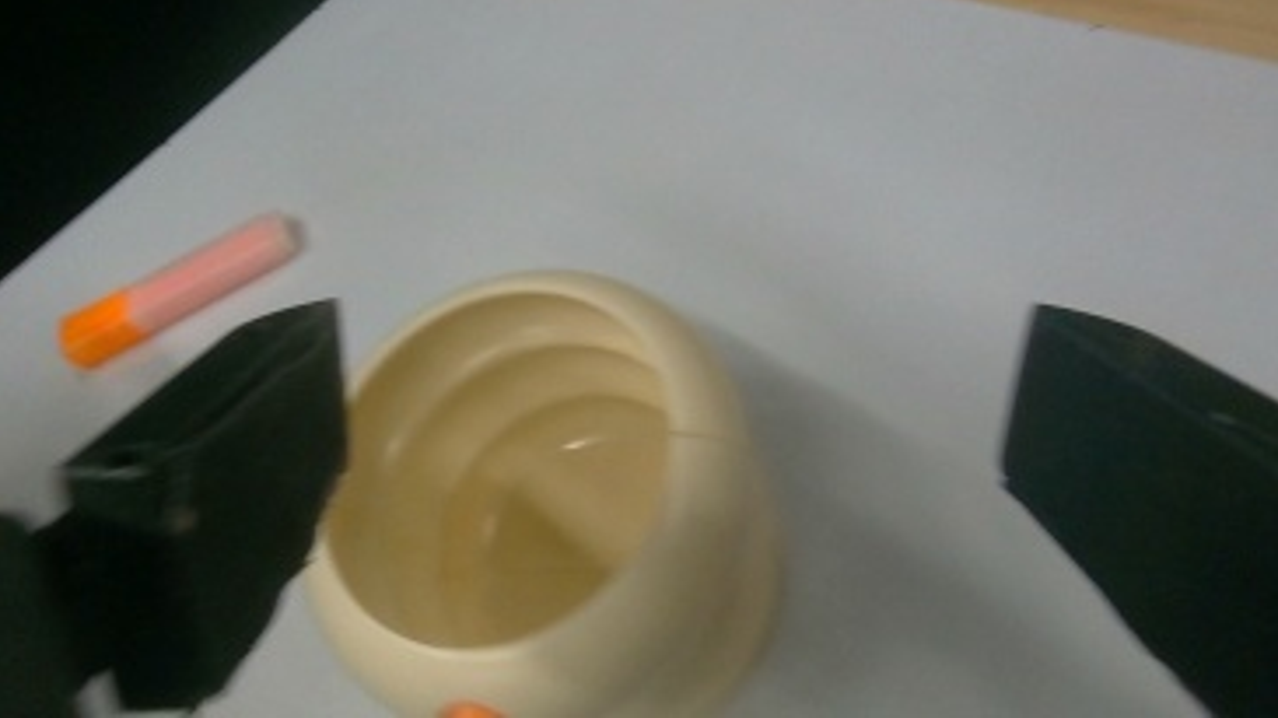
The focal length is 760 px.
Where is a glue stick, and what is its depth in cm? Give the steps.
Location: (138, 309)
Opposite edges: (65, 349), (291, 229)
Size in pixels = √((291 - 65)² + (349 - 229)²) = 256 px
Physical size ≈ 11.5 cm
Distance from the camera = focal length · physical size / size in pixels = 760 · 11.5 / 256 = 34.1 cm
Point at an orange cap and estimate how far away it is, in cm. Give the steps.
Location: (99, 334)
Opposite edges: (65, 349), (131, 316)
Size in pixels = √((131 - 65)² + (349 - 316)²) = 74 px
Physical size ≈ 3.3 cm
Distance from the camera = focal length · physical size / size in pixels = 760 · 3.3 / 74 = 33.9 cm
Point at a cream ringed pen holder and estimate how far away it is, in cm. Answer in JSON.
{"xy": [544, 569], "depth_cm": 23.2}
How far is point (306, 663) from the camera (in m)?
0.248
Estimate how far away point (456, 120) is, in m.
0.377
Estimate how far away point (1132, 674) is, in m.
0.187
